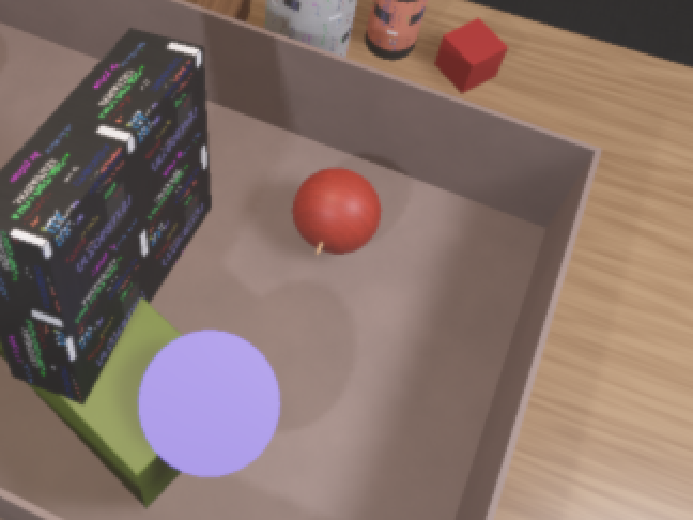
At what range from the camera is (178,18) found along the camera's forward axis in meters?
0.736

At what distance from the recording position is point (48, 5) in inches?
30.86

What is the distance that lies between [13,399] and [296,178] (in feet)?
0.977

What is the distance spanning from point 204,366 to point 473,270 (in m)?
0.276

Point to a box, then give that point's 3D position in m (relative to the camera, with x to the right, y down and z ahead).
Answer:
[95, 210], at (-0.145, -0.028, 0.514)

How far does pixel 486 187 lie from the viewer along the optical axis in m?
0.782

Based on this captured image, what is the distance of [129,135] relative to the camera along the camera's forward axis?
0.531m

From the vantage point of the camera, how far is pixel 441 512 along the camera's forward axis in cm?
67.9

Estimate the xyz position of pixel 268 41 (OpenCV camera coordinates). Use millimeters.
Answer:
(-62, -175, 722)

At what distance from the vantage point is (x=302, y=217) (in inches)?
28.33

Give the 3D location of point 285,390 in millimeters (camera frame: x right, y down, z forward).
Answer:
(-47, 99, 705)

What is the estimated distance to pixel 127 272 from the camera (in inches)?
23.12

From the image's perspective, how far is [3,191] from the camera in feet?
1.618
